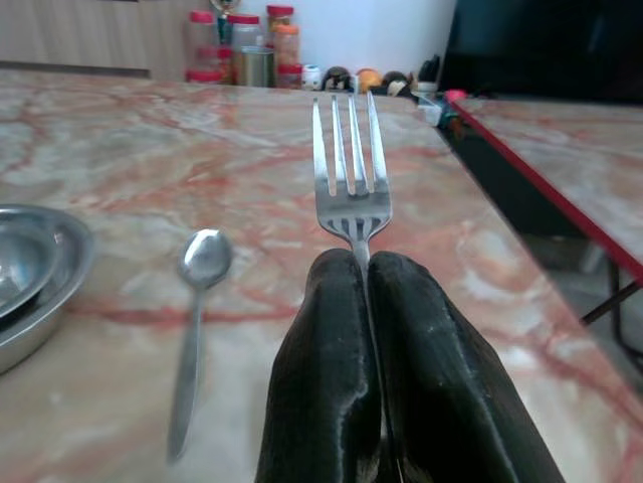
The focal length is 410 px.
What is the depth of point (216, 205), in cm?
41.1
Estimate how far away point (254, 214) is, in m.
0.400
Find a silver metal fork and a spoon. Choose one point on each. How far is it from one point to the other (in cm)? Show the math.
Silver metal fork: pixel (354, 215), depth ≈ 12.3 cm
Spoon: pixel (206, 259), depth ≈ 31.3 cm
Difference in the image plane ≈ 10.1 cm
Depth difference = 31.3 - 12.3 = 19.0 cm
Straight-line distance = sqrt(difference in the image plane^2 + depth difference^2) = sqrt(10.1^2 + 19.0^2) = 21.5 cm
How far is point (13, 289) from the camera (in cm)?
27.5
